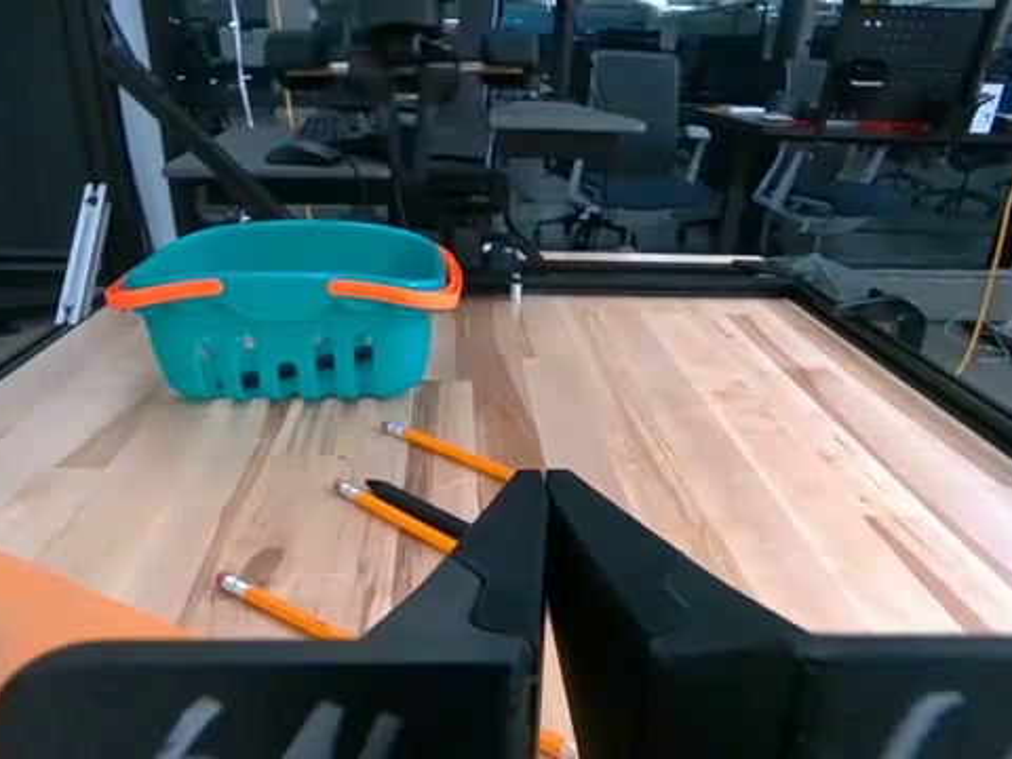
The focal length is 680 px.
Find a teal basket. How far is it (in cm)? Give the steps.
Pixel: (283, 304)
Endpoints: (138, 310), (433, 310)
Apparent size = 433 − 138 = 295 px
Physical size ≈ 19.9 cm
Distance from the camera = focal length × physical size ÷ apparent size = 680 × 19.9 ÷ 295 = 45.9 cm
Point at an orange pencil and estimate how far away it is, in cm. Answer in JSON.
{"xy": [353, 494], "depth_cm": 39.7}
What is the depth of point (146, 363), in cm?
55.2
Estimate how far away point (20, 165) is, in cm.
69.1
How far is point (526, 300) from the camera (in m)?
0.722
